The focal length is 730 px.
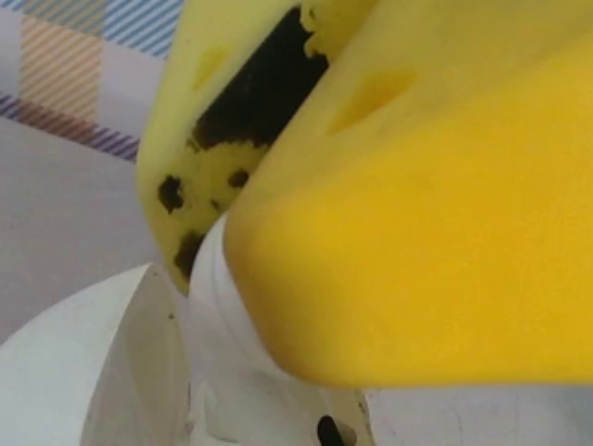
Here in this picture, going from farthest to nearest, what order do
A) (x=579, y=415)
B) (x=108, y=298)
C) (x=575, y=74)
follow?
(x=579, y=415) → (x=108, y=298) → (x=575, y=74)

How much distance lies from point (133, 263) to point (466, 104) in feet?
1.671

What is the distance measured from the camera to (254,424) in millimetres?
60

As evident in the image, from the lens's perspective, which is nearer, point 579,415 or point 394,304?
point 394,304

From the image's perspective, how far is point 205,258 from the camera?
0.053 m

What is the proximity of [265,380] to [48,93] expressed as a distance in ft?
2.473

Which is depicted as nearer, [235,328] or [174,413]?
[235,328]

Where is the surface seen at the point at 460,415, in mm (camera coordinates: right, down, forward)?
(109, 128, 474)

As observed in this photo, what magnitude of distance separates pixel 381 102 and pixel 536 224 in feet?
0.041

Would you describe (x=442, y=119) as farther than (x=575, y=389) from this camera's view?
No

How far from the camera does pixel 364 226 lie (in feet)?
0.146

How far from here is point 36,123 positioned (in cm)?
77.4

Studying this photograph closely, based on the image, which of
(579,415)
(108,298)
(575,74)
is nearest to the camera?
(575,74)

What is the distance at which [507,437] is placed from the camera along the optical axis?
46.6 cm

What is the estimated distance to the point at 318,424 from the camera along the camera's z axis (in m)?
0.068

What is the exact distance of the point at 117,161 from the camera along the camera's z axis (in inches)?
26.15

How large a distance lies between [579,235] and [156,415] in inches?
1.68

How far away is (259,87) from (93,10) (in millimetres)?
702

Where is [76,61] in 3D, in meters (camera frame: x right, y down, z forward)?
(-0.220, -0.159, 0.733)

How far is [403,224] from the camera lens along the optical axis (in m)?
0.044

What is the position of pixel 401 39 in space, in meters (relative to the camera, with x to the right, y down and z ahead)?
(0.007, -0.012, 0.048)

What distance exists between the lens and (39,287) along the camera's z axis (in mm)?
482
